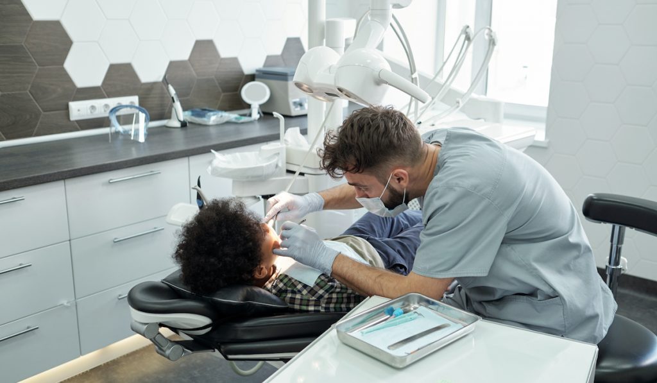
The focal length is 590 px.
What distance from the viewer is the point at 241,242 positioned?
149cm

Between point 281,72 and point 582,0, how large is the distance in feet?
5.18

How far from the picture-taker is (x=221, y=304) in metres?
1.37

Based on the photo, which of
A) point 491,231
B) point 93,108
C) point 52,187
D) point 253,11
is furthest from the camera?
point 253,11

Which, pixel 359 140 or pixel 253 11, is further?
pixel 253 11

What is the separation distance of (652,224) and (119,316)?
1947 millimetres

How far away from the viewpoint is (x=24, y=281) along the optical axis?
6.80 feet

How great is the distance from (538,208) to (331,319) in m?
0.56

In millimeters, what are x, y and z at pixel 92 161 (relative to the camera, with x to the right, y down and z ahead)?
(-887, -113, 2229)

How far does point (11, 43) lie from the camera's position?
2391 millimetres

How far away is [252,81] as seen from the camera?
3.35m

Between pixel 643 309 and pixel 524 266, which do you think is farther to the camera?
pixel 643 309

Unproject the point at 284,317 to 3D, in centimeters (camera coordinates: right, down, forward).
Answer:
(-10, 30, 140)

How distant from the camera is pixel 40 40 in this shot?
8.13ft

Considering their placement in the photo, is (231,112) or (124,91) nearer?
(124,91)

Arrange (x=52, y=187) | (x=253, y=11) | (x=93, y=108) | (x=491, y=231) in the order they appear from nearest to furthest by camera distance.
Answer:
(x=491, y=231) → (x=52, y=187) → (x=93, y=108) → (x=253, y=11)

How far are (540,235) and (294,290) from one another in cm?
63

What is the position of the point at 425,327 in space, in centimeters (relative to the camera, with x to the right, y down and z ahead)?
(19, 27, 117)

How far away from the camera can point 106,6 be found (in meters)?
2.65

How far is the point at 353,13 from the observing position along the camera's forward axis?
396 centimetres

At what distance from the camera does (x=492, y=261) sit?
135 cm

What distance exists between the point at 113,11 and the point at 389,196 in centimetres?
181

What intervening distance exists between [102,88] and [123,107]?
0.52 ft
